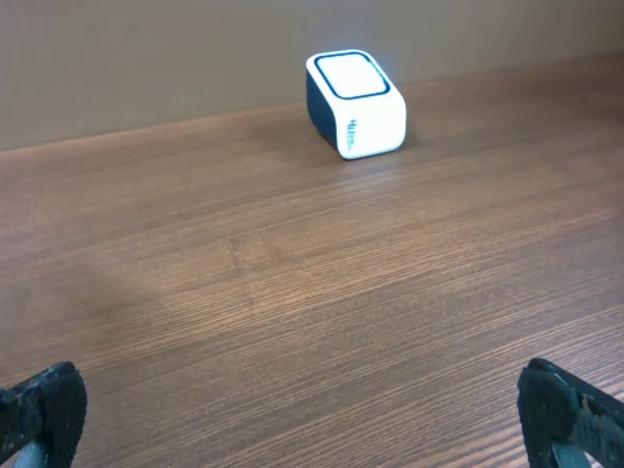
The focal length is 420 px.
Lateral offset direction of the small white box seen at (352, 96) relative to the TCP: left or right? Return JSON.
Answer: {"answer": "right"}
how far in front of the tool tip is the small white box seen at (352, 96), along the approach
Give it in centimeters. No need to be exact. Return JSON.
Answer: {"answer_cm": 42}
